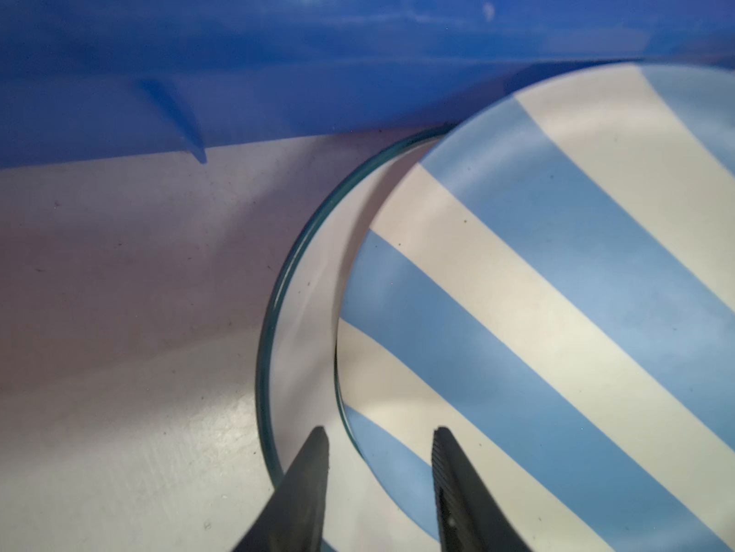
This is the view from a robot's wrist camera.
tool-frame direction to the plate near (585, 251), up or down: Up.
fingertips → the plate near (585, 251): 9.5 centimetres.
